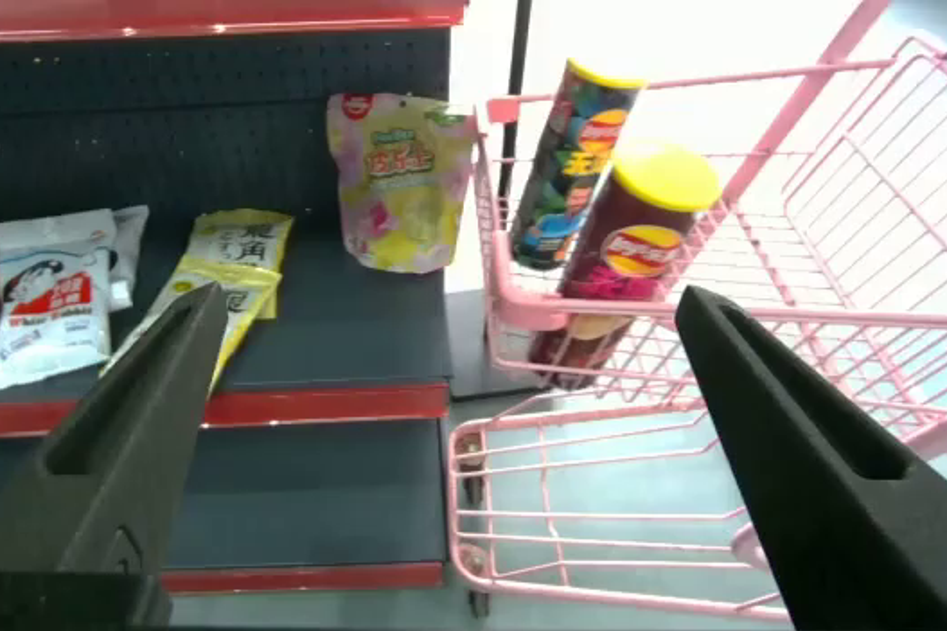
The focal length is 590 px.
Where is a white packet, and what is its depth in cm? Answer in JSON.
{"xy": [53, 338], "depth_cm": 64.8}
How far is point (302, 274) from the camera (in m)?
0.736
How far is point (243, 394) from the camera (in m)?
0.630
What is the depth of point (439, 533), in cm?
91.9
